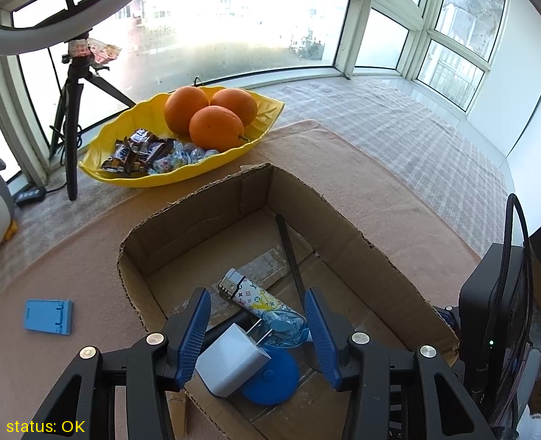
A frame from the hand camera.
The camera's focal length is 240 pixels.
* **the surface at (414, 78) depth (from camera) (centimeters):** 104.0
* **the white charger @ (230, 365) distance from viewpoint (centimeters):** 13.4
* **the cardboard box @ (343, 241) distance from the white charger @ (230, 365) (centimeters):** 13.8
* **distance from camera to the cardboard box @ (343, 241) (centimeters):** 20.4
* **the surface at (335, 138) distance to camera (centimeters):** 38.9
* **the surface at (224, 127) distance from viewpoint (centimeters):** 27.5
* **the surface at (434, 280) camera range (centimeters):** 24.1
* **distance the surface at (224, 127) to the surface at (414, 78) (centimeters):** 141.2
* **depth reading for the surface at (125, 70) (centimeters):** 29.5
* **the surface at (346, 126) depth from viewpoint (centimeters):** 43.8
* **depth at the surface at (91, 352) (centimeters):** 5.6
